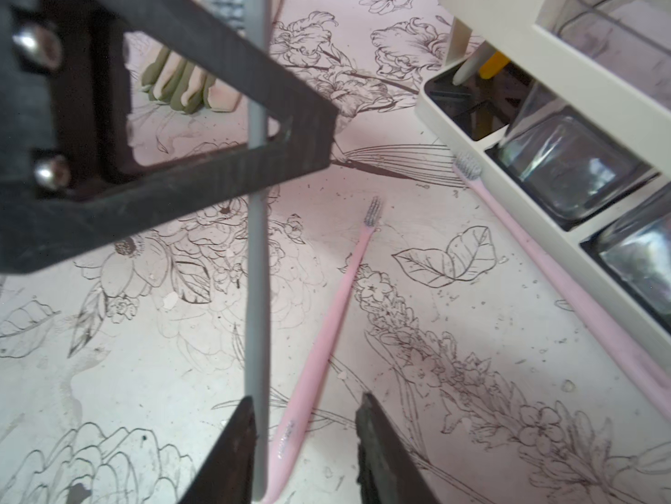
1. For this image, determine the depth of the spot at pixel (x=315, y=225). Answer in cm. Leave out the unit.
23.0
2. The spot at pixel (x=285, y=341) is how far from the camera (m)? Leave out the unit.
0.200
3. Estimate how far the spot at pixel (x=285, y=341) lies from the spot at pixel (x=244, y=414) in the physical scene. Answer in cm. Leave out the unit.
11.7
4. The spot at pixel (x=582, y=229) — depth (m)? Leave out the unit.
0.198
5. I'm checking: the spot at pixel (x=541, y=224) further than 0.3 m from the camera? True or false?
false
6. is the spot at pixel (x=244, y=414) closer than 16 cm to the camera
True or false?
true
